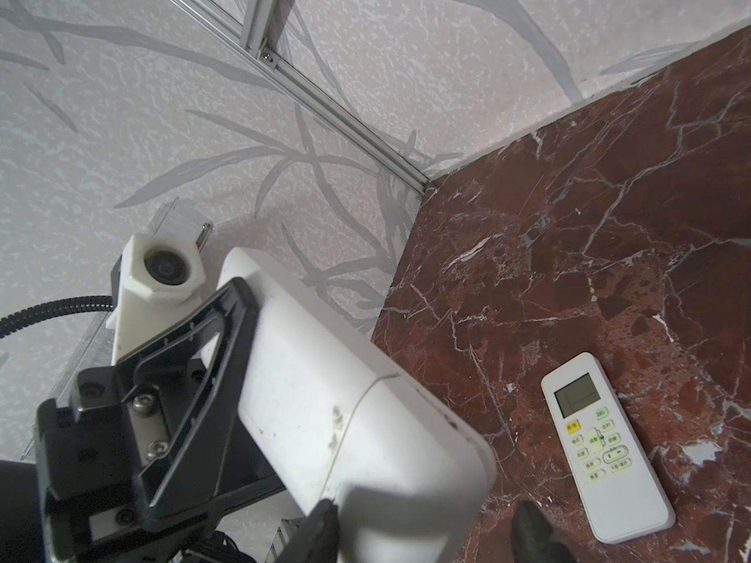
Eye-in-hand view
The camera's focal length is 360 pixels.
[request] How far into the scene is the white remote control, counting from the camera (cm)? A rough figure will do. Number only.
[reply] 25
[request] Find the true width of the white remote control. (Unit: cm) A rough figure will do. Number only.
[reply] 5
